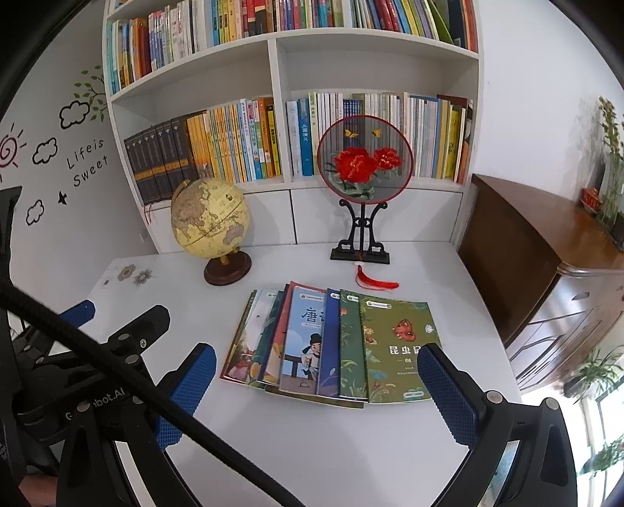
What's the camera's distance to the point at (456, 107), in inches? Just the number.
17.2

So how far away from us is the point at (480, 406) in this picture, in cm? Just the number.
6.0

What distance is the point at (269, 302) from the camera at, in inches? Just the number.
20.1

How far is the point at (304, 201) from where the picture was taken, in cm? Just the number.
60.7

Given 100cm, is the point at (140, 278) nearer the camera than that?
yes

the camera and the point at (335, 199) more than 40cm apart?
yes

